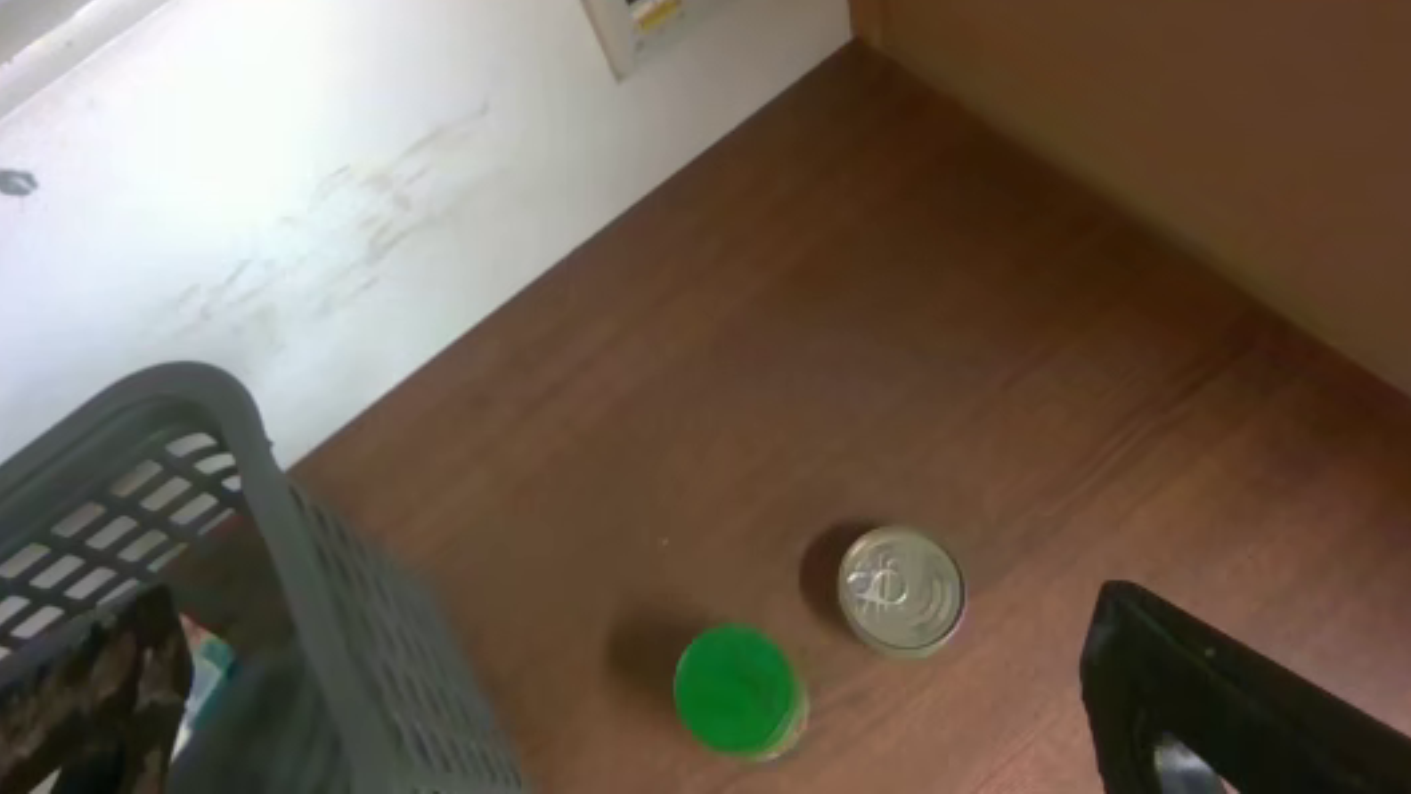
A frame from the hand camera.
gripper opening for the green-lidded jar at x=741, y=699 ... 8 cm
